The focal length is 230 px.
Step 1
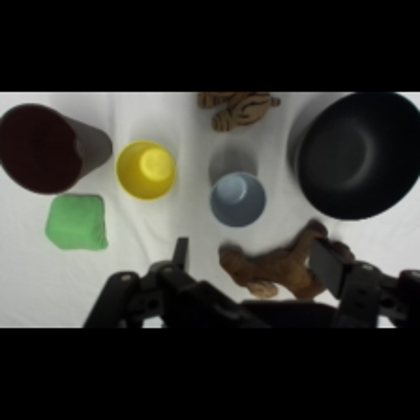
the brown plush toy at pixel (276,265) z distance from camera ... 37.8 centimetres
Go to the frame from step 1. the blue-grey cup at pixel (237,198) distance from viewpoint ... 38.2 centimetres
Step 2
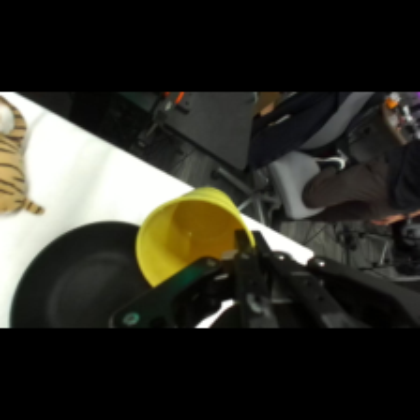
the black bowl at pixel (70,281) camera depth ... 26.2 centimetres
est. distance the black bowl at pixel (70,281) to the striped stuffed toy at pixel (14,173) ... 12.9 centimetres
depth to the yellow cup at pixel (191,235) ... 21.4 centimetres
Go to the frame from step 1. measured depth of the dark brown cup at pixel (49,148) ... 30.0 centimetres
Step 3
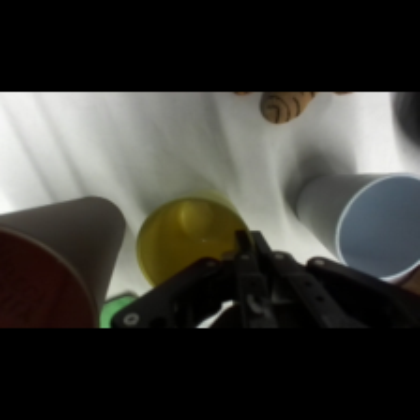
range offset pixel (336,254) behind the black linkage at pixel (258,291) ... 7.7 centimetres
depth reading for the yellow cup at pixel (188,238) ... 21.2 centimetres
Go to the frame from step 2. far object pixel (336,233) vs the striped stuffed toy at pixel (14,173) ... pixel (336,233)
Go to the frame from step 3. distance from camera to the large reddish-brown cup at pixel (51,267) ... 18.4 centimetres
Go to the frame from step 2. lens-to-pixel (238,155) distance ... 51.0 centimetres
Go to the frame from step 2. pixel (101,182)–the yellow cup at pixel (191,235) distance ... 18.3 centimetres
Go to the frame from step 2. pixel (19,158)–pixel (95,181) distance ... 8.6 centimetres
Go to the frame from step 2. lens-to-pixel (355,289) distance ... 9.8 centimetres
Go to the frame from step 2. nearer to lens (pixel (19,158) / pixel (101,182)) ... pixel (19,158)
